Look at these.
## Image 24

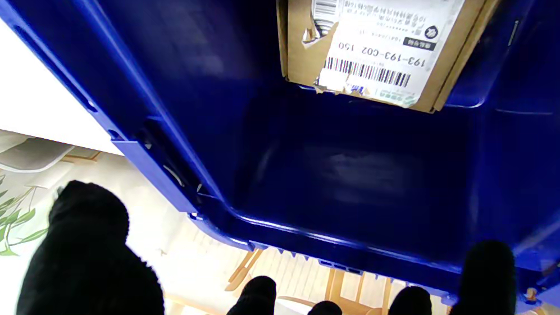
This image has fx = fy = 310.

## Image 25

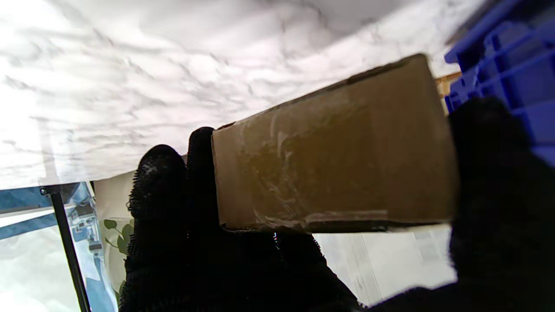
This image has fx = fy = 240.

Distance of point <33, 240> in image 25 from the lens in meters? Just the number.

1.418

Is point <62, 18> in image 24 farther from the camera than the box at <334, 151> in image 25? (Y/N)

Y

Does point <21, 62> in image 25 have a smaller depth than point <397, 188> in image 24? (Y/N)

Y

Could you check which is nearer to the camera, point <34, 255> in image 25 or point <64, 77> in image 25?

point <64, 77> in image 25

